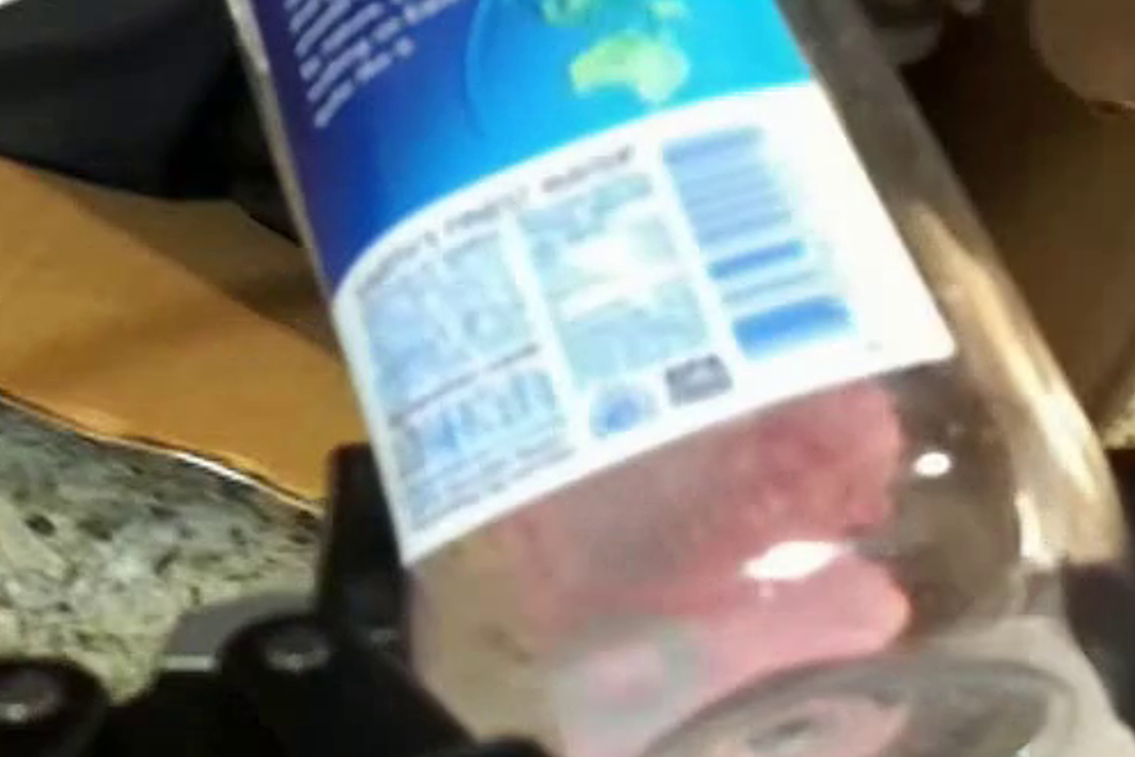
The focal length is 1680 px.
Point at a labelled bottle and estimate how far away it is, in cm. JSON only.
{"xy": [732, 441], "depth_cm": 13.4}
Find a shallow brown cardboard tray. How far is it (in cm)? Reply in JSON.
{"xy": [111, 303], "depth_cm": 33.2}
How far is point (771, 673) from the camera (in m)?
0.135
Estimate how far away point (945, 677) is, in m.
0.137
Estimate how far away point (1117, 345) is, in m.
0.273
